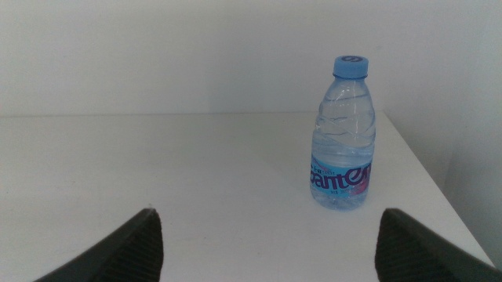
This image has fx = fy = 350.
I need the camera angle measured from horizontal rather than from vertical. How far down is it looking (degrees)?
28
